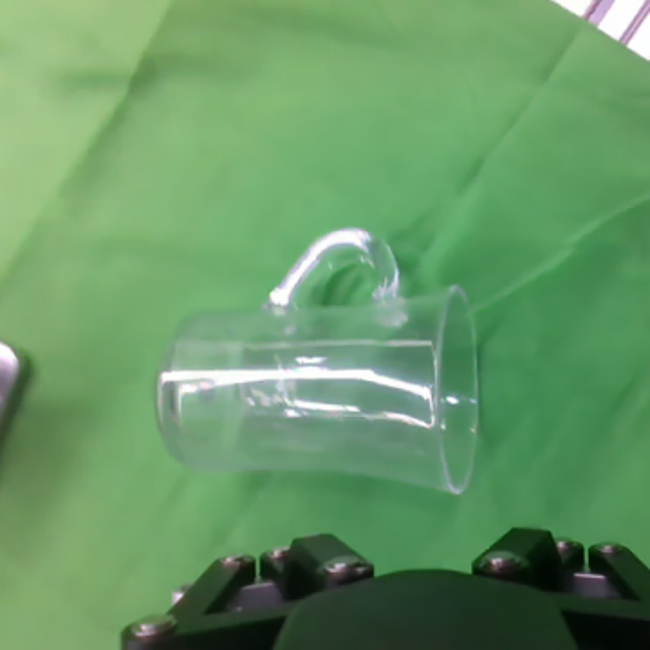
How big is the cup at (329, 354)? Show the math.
True size ~ 14.3 cm
Edges: (174, 340), (476, 368)
Size in the image = sqrt((476 - 174)**2 + (368 - 340)**2) = 303 px
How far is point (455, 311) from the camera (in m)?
0.399
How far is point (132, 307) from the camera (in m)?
0.429
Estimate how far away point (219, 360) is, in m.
0.352
